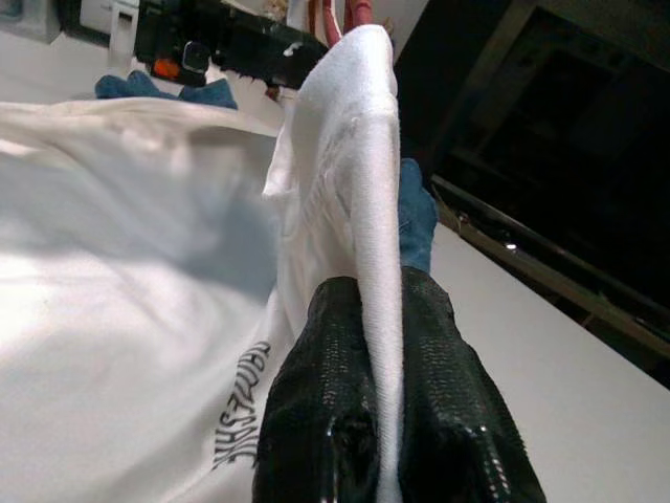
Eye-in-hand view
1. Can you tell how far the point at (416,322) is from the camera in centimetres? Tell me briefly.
About 6.7 cm from the camera.
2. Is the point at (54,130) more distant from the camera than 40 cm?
No.
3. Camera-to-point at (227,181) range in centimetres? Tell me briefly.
27.6 cm, roughly.
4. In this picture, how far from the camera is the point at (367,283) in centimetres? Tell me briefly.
Estimated at 6.8 cm.
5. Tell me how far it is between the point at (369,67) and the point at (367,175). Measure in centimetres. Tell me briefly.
They're about 2.7 cm apart.
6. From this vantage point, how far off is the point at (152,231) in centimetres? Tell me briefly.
About 23.9 cm.
